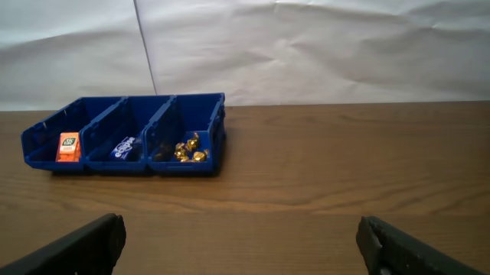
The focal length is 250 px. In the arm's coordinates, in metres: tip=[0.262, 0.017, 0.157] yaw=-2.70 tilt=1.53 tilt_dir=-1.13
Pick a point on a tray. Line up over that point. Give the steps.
Tray: pixel (214, 121)
Spot straight below the gripper: below the picture
Error right in the picture ~ -0.056 m
Error up in the picture ~ 0.275 m
Picture right, in the arm's axes = (cos(yaw), sin(yaw)) = (cos(-2.70), sin(-2.70)) = (-0.904, -0.427)
Picture up, in the arm's axes = (-sin(yaw), cos(yaw)) = (0.427, -0.904)
Move = error right * picture right + error up * picture up = -0.056 * (-0.904, -0.427) + 0.275 * (0.427, -0.904) = (0.168, -0.225) m
Target = tip + move = (0.262, 0.017) + (0.168, -0.225) = (0.430, -0.208) m
Distance to move = sqrt(0.168**2 + (-0.225)**2) = 0.281 m
Lined up before the move (within 0.02 m)? 0.281 >= 0.02, so no
